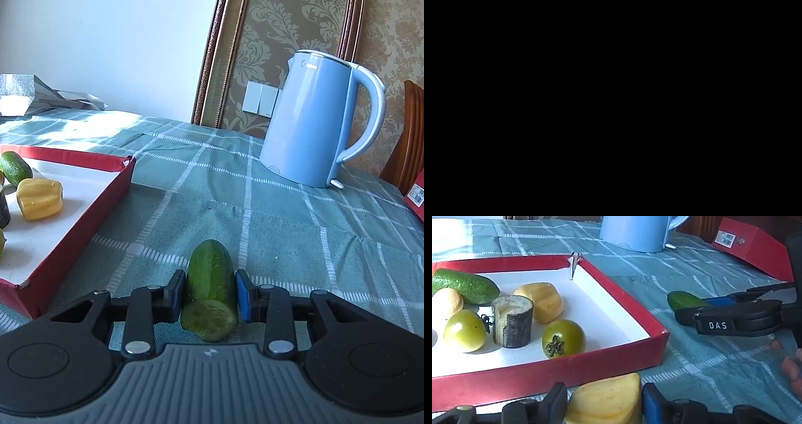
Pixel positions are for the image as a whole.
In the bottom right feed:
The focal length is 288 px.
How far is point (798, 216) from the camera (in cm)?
139.4
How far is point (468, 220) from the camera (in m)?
0.597
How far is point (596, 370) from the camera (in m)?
0.207
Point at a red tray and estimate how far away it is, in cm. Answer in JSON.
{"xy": [480, 386], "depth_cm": 15.9}
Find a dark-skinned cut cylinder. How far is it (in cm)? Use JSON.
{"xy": [511, 320], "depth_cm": 21.7}
